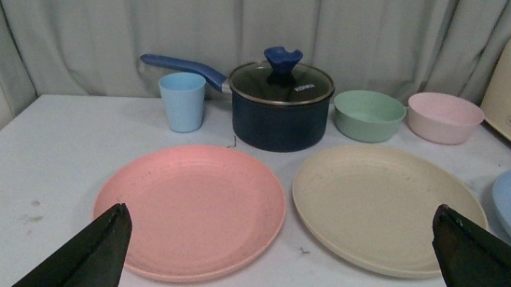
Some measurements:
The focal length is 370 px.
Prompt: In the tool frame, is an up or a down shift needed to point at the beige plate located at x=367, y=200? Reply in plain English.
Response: Go down.

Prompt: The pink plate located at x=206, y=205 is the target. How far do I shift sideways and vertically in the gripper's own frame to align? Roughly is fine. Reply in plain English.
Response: It's 5 cm left and 25 cm down in the gripper's frame.

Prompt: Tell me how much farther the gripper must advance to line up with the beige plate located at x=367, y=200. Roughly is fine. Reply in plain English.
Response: Around 29 cm to go.

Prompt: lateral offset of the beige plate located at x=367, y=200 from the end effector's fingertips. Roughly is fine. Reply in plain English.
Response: 16 cm right or so.

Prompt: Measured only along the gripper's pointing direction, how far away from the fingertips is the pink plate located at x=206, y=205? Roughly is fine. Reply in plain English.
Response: 28 cm along the approach axis.

